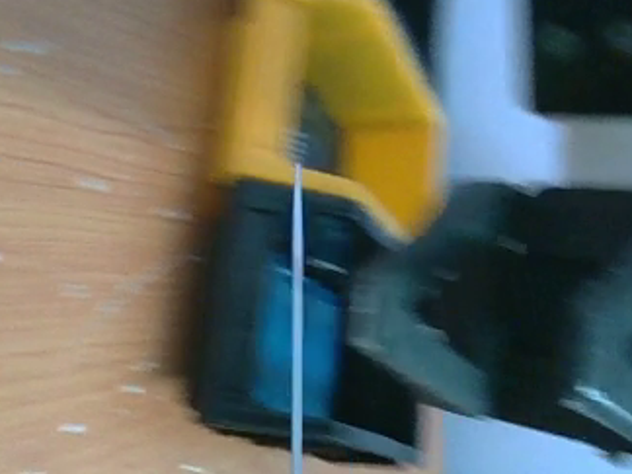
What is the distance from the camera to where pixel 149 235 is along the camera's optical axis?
35.6 centimetres

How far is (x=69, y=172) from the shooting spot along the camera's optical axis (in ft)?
1.017

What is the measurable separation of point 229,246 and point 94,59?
103 millimetres

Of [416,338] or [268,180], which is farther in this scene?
[268,180]

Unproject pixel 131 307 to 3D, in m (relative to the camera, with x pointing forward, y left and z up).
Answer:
(0.339, 0.083, -0.032)

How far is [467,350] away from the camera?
0.205m

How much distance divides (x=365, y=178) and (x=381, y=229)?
0.433ft

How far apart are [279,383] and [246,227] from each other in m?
0.095

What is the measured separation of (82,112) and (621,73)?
0.694ft

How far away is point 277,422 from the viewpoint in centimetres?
35.0

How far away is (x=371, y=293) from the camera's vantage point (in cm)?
16.6

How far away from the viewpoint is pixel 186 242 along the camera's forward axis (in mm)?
383

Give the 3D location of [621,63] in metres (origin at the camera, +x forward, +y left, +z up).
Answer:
(0.204, -0.078, 0.044)

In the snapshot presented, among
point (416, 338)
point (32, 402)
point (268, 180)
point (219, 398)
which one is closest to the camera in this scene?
point (416, 338)

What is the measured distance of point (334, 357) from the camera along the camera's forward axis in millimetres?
483

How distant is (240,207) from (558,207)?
0.190 meters

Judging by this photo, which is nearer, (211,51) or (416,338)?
(416,338)

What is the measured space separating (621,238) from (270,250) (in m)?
0.201

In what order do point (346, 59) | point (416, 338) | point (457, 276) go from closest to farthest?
point (416, 338) → point (457, 276) → point (346, 59)

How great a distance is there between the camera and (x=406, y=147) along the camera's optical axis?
1.756 ft

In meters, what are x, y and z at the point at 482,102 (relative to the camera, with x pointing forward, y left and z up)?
(0.839, -0.177, 0.142)

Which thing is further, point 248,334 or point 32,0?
point 248,334

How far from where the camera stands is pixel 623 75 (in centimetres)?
20.5
